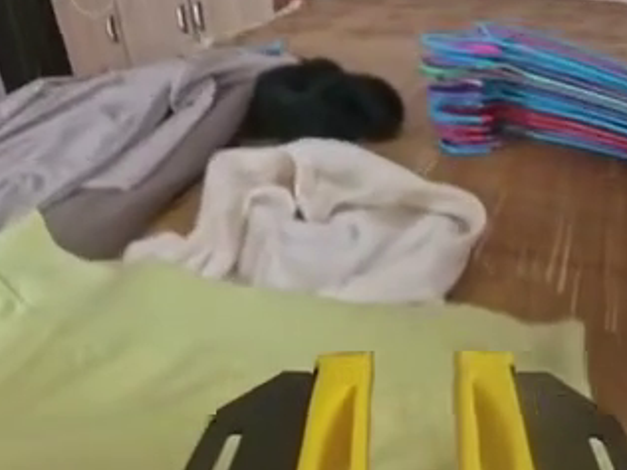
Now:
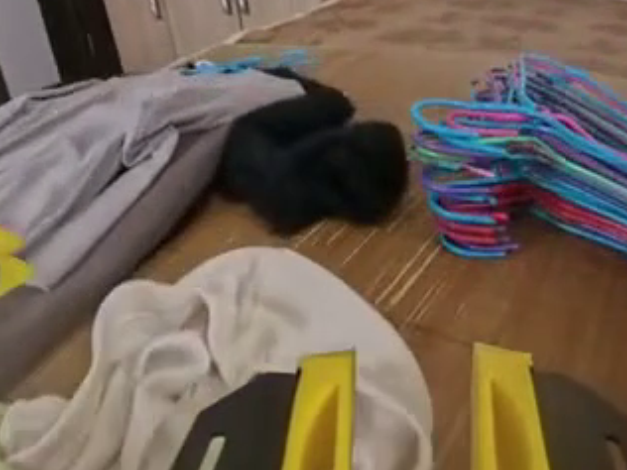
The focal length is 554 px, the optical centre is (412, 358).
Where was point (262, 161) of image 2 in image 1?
[287, 101]
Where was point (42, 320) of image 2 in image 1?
[128, 210]
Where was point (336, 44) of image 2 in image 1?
[303, 40]
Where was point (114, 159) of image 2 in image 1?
[162, 105]
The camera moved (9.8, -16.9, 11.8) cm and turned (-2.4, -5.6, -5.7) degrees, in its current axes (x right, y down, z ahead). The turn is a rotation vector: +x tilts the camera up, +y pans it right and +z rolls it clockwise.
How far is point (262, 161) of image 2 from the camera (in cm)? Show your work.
In image 1: (287, 101)
Lens distortion: too large to triangulate
Depth by eye ~ 54.3 cm
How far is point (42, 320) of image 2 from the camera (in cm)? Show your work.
In image 1: (128, 210)
Lens distortion: too large to triangulate
Depth by eye ~ 42.7 cm
